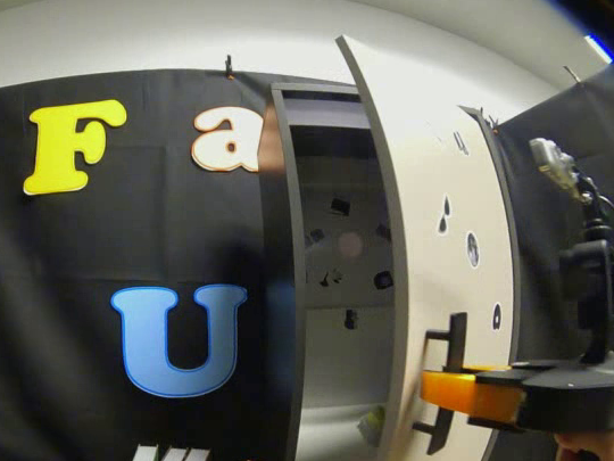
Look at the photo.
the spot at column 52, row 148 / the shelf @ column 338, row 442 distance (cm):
101.0
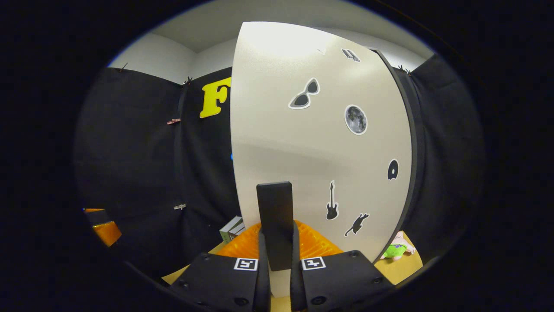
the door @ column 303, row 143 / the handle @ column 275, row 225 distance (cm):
10.8
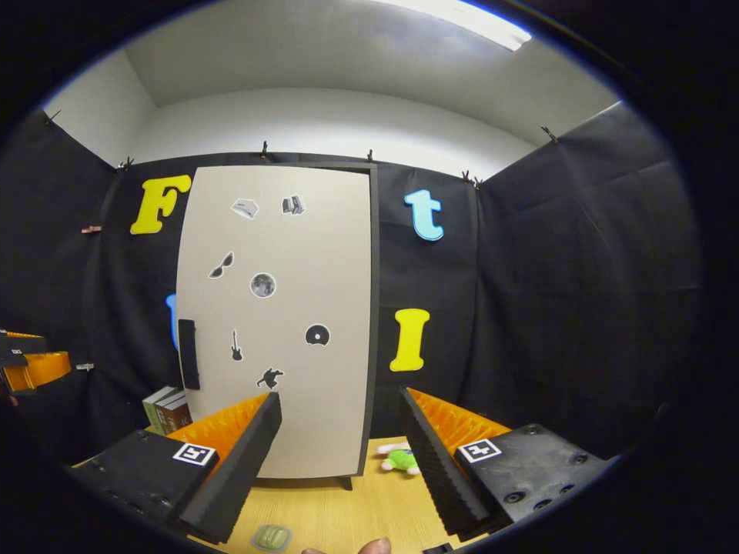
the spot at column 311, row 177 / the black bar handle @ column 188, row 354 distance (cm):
44.2
